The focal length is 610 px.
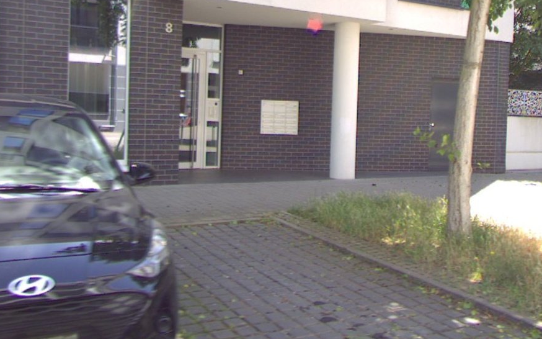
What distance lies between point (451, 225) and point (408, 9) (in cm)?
729

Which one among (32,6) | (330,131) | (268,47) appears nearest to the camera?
(32,6)

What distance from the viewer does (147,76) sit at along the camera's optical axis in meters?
10.1

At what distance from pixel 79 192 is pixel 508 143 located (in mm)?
13295

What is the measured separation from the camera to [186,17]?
41.4ft

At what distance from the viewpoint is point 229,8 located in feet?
37.3

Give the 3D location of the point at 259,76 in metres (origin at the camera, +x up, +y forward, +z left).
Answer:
(1.93, 13.13, 0.25)

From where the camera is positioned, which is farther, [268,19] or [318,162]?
[318,162]

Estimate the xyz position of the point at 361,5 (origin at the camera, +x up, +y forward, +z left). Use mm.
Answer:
(3003, 11421, -1728)

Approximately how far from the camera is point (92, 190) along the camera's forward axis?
3.58 m

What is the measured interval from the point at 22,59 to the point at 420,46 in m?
8.53

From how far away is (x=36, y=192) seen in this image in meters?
3.33

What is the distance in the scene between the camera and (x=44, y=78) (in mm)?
9322

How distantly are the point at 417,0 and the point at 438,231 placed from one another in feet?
25.1

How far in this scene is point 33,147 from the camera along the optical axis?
4604 mm

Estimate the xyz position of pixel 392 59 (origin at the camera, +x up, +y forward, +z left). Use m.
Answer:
(2.39, 13.64, -2.75)

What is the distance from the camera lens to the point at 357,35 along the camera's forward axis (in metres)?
13.4

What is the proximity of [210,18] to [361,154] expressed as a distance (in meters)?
4.41

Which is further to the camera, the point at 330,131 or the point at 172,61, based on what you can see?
the point at 330,131

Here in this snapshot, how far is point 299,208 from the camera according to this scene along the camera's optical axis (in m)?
8.30

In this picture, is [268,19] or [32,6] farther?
[268,19]

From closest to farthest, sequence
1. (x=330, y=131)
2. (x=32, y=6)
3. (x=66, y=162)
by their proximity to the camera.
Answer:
(x=66, y=162), (x=32, y=6), (x=330, y=131)

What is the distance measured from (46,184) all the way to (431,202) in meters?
5.99
